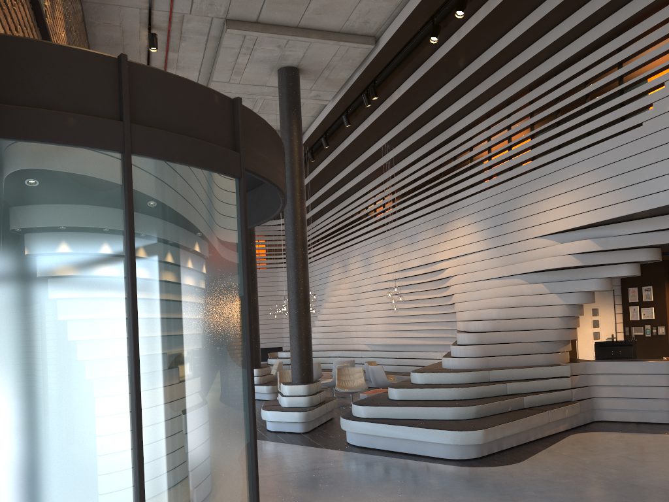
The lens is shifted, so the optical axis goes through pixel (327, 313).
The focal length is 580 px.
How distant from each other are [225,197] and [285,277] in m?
19.4

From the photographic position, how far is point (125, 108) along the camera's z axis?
229 cm

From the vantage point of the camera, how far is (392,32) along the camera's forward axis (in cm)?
861

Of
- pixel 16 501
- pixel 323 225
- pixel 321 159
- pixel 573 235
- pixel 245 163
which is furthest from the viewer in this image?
pixel 323 225

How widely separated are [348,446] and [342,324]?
30.3ft

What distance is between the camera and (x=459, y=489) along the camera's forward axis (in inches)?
220

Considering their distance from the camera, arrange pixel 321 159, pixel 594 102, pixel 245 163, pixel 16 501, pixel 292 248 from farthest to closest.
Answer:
pixel 321 159 → pixel 292 248 → pixel 594 102 → pixel 245 163 → pixel 16 501

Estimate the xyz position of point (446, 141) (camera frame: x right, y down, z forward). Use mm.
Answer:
(2385, -3449, 11568)

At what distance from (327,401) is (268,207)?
6188 millimetres

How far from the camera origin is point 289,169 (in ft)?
31.5

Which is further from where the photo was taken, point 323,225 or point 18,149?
point 323,225

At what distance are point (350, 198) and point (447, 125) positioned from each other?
238 inches

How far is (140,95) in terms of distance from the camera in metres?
2.37

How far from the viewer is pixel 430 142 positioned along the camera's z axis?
39.5ft

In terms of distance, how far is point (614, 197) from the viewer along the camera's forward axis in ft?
24.6

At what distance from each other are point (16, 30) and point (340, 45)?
21.6 feet

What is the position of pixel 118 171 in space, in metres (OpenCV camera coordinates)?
(-0.83, -0.56, 2.29)

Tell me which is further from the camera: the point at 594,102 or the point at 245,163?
the point at 594,102

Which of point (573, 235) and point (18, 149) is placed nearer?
point (18, 149)

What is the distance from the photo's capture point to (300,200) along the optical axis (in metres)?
9.61

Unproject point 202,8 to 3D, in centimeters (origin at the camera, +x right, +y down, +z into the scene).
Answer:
(-174, -424, 803)

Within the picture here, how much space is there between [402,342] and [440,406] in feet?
23.2

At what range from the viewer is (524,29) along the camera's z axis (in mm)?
7948
